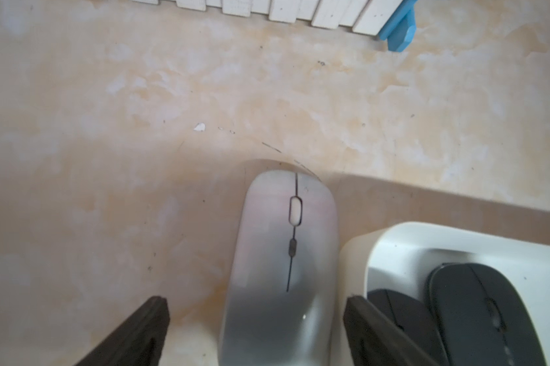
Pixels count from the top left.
**What's the z-distance of the white storage box at 392,257 from the camera? Report lengths in cm. Roughly is fine. Digits only.**
14

**How far apart are the fingertips and the mouse at 273,343? Report lengths in cm. Roughly is fine. Digits only.**
3

**What's the left-right separation from the fingertips to the white storage box at 392,257? Report lengths in cm. Roughly is fine.**
9 right

